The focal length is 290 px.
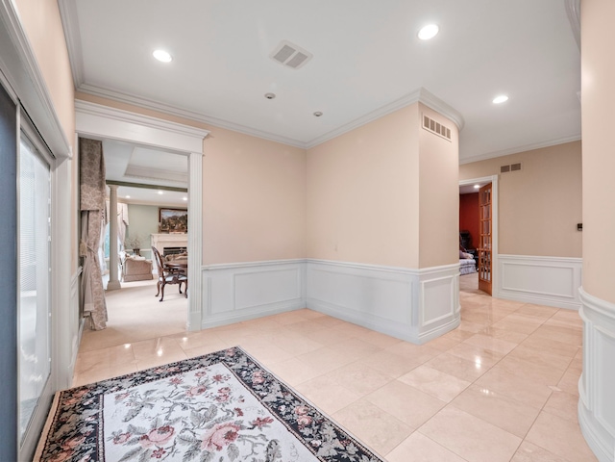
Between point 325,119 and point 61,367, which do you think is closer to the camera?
point 61,367

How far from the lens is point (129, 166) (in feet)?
20.2

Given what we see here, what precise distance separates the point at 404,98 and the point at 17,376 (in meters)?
3.83

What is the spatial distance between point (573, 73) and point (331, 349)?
12.0 ft

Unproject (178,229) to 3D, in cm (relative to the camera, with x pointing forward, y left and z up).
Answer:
(1136, 509, 6)

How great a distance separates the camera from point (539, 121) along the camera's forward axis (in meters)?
4.05

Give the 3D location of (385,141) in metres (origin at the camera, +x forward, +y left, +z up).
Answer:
(3.62, -0.98, 1.12)

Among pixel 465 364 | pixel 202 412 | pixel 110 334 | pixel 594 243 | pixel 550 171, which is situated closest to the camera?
pixel 594 243

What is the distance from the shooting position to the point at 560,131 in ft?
14.5

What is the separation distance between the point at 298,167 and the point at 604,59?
375 centimetres

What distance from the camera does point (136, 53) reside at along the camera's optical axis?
2521mm

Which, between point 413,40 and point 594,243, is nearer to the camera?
point 594,243

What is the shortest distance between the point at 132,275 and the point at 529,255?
357 inches

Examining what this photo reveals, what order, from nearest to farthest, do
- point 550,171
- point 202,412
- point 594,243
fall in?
1. point 594,243
2. point 202,412
3. point 550,171

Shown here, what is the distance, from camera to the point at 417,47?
2.46m

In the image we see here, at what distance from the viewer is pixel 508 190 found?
5.34 m

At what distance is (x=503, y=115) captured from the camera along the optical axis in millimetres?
3846

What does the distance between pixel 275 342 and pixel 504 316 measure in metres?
3.46

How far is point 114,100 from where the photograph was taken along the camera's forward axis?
3205mm

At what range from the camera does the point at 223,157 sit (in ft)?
13.1

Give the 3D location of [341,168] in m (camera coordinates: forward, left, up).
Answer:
(4.27, -0.50, 0.92)

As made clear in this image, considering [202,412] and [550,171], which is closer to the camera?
[202,412]

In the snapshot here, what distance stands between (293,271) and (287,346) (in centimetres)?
163
